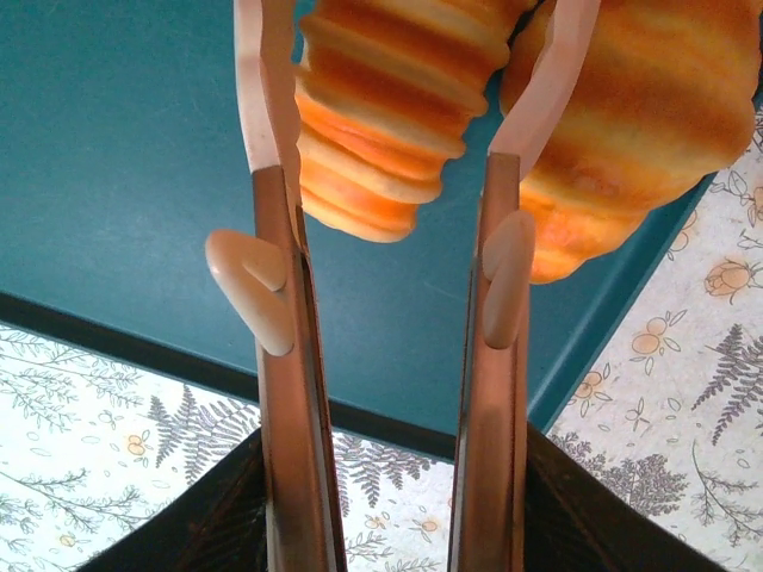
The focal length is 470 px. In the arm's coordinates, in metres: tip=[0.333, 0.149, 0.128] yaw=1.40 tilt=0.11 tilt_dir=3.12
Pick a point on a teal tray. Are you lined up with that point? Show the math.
Teal tray: pixel (123, 167)
Going straight down, the gripper lands at: (393, 272)
Gap right in the image ≈ -0.109 m
Gap up in the image ≈ 0.047 m
Image right, in the arm's axes = (cos(yaw), sin(yaw)) = (cos(1.40), sin(1.40)) = (0.170, 0.985)
Image up, in the arm's axes = (-sin(yaw), cos(yaw)) = (-0.985, 0.170)
Move = gap right * image right + gap up * image up = -0.109 * (0.170, 0.985) + 0.047 * (-0.985, 0.170) = (-0.065, -0.099) m
Target = tip + move = (0.333, 0.149) + (-0.065, -0.099) = (0.268, 0.050) m
Distance to move = sqrt((-0.065)^2 + (-0.099)^2) = 0.118 m
Lined up (within 0.02 m)? 0.118 >= 0.02, so no
